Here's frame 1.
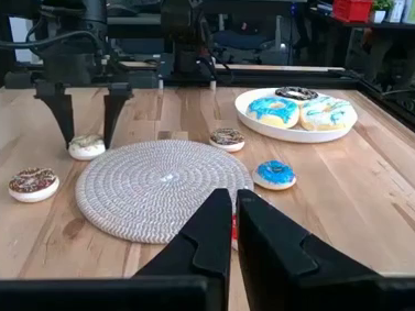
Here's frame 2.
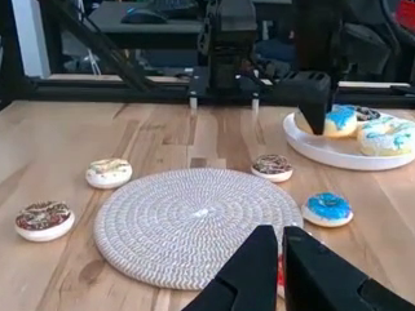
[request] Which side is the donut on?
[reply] Left
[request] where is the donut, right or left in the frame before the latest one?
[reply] Left
